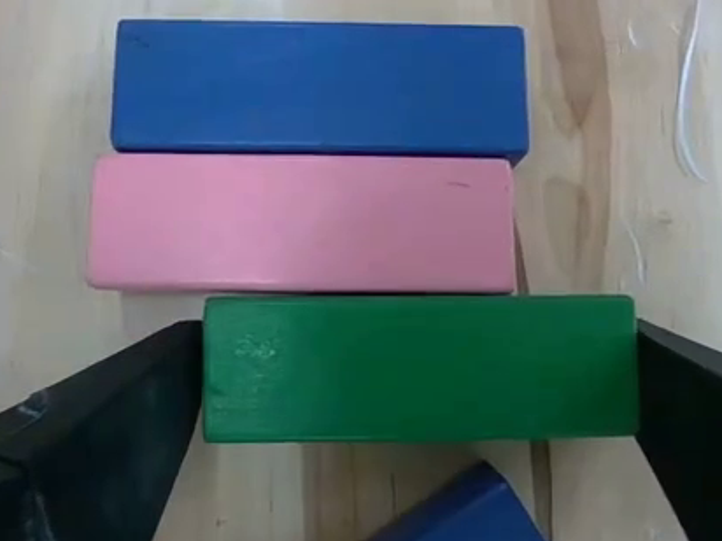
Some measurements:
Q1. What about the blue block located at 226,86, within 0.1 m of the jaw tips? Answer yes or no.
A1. yes

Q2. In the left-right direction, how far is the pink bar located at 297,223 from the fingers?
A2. left 2.2 cm

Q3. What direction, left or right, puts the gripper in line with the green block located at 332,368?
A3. left

